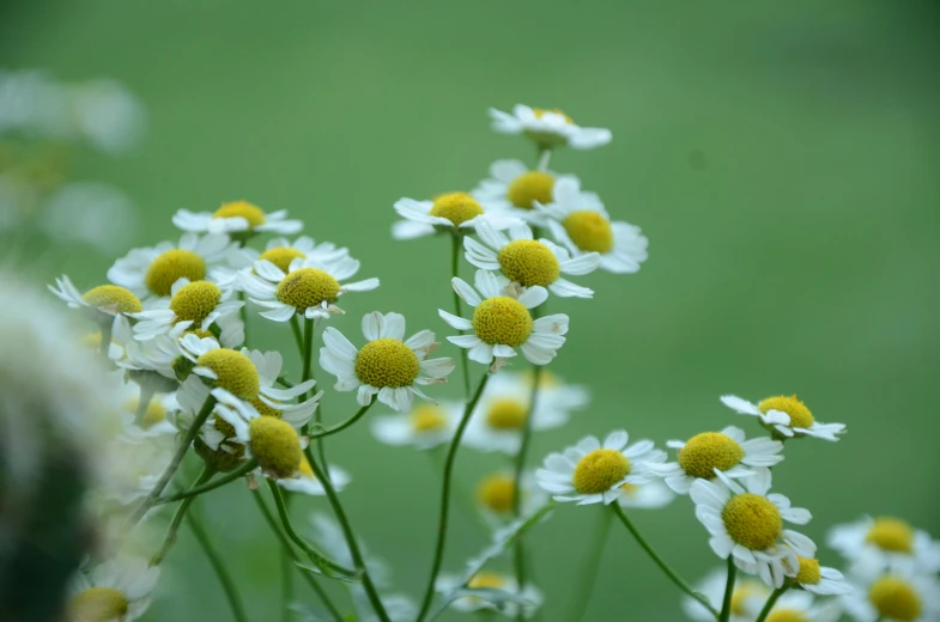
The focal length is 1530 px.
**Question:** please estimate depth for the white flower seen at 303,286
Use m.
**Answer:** 0.213 metres.

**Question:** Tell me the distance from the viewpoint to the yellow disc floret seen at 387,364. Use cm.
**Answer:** 21.2 centimetres.

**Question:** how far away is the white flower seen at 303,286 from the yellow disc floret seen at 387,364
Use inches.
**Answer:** 0.6 inches.

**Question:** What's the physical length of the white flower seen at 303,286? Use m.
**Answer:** 0.019 metres.

